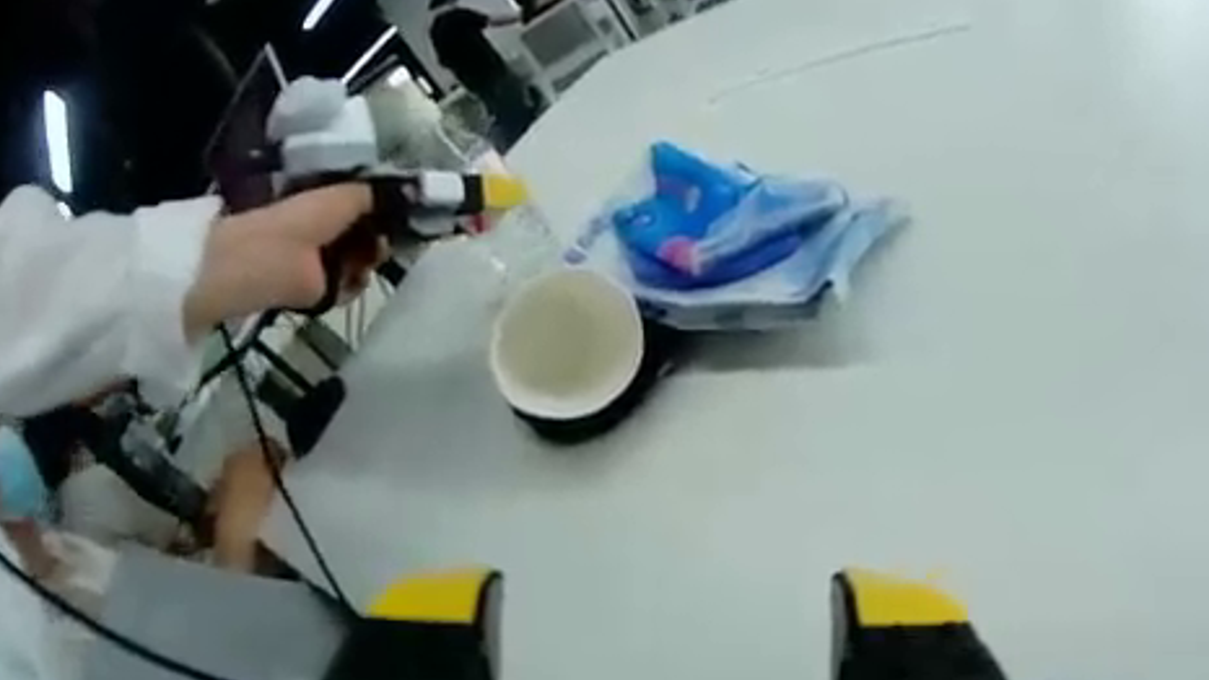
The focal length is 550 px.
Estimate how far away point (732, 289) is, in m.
0.27
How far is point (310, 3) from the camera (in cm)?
365.6
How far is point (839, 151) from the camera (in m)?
0.36
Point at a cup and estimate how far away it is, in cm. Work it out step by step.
Location: (566, 346)
Edge pixels: (519, 415), (624, 290)
Size in the image = √((624 − 519)² + (415 − 290)²) = 163 px
True size ≈ 7.8 cm
Distance from the camera = focal length × true size / size in the image = 550 × 7.8 / 163 = 26.3 cm
